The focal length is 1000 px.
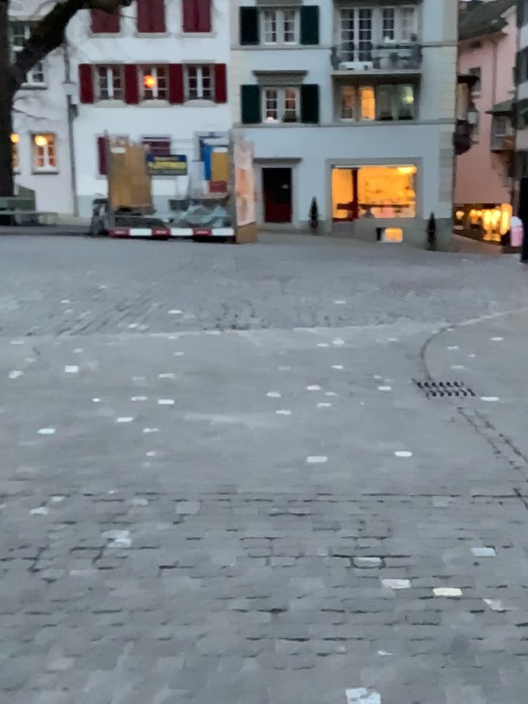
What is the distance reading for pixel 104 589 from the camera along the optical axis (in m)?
3.39

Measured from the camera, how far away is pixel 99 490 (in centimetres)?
449

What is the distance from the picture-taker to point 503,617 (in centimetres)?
317

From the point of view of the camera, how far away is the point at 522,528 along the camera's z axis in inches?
159

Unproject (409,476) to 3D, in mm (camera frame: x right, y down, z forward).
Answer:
(694, 599, 4736)

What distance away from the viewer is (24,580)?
3.48 meters

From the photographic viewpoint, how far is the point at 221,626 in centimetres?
310

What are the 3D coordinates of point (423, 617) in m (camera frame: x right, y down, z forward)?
(0.51, 0.86, 3.17)

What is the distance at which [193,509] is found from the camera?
4249mm

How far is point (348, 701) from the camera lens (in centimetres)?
262

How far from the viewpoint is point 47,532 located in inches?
155
